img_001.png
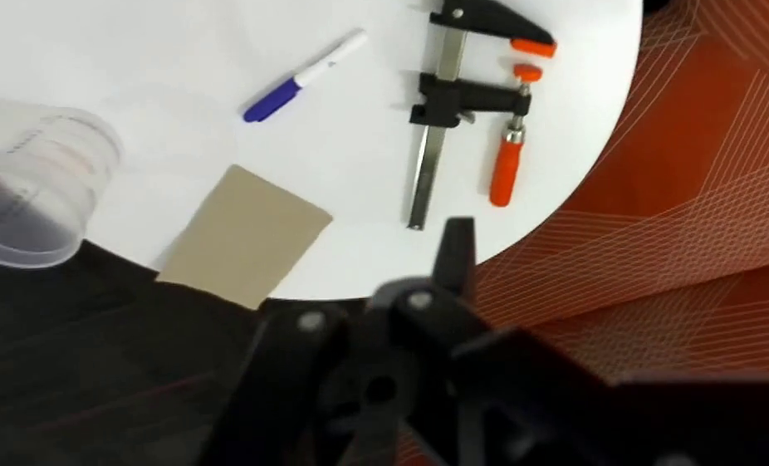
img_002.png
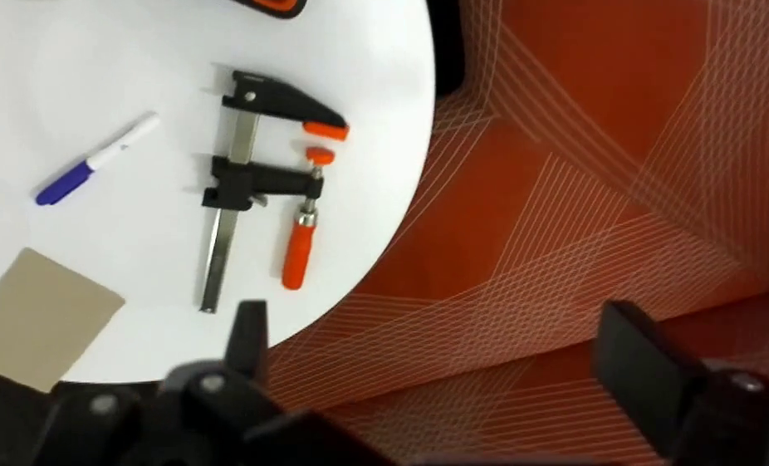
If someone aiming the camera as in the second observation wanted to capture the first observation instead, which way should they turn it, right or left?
left
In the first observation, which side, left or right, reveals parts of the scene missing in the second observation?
left
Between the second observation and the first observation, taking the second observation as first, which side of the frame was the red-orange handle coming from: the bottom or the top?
the bottom
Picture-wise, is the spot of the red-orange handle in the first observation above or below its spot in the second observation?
above
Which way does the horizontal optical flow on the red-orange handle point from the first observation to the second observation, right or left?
left
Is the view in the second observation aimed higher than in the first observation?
yes
